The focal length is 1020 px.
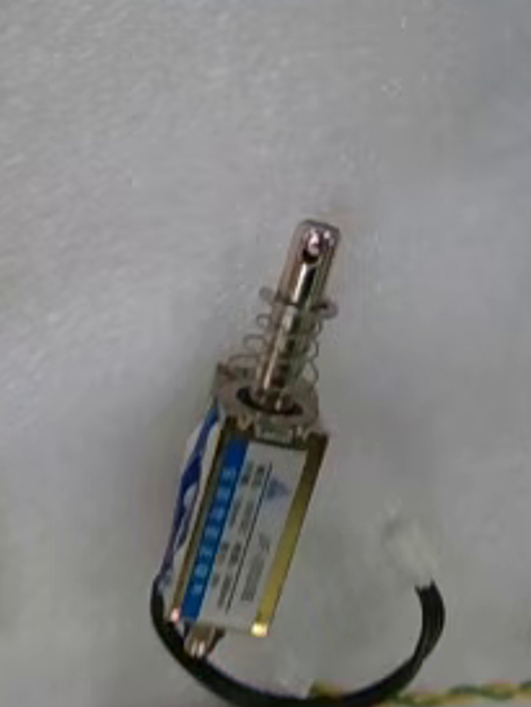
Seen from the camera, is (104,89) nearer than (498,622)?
Yes

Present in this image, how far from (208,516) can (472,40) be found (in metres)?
0.066

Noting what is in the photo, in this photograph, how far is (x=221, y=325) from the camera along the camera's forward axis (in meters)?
0.133

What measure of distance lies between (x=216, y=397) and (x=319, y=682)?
56 millimetres

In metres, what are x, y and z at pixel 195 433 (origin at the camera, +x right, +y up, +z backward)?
(-0.009, -0.011, -0.138)

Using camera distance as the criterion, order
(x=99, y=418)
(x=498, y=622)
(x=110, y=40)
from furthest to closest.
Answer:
1. (x=498, y=622)
2. (x=99, y=418)
3. (x=110, y=40)

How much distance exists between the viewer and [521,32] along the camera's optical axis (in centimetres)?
12.1

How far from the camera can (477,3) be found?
119 millimetres

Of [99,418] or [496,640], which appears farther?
[496,640]

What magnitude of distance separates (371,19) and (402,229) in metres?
0.027

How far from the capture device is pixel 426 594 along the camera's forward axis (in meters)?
0.154

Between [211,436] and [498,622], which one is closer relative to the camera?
[211,436]

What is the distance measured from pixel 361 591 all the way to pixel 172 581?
1.31 inches

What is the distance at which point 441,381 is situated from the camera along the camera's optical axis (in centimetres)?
14.1

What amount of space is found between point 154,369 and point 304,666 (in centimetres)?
5.6

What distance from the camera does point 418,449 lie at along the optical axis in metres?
0.145

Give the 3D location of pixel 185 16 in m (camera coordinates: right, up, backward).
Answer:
(-0.009, 0.039, -0.115)

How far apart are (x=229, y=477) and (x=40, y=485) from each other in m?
0.030

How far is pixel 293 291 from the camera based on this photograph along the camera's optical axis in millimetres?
129

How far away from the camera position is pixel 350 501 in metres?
0.147

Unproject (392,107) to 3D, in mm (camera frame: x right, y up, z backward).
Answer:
(15, 30, -123)

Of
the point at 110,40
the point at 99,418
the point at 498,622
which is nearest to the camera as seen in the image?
the point at 110,40

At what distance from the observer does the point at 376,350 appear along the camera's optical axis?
0.450 feet
